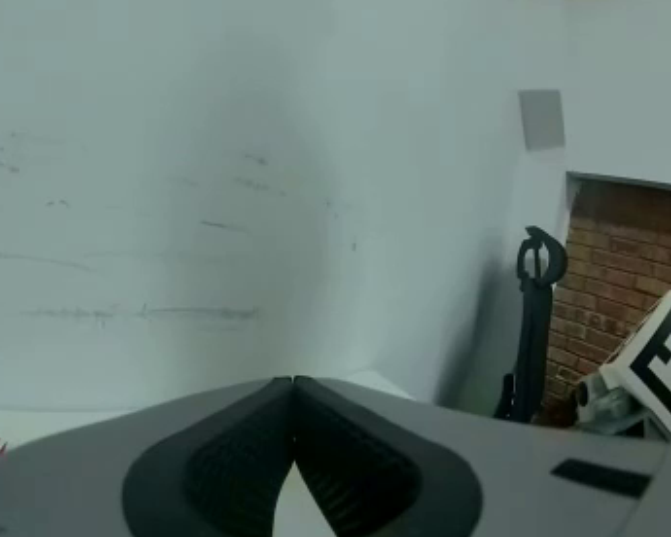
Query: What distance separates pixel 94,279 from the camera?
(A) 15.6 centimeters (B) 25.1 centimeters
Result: B
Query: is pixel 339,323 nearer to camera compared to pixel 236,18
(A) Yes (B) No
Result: B
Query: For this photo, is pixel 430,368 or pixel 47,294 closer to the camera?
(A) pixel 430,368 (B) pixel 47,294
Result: B
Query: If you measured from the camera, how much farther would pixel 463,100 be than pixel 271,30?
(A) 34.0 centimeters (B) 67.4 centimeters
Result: A
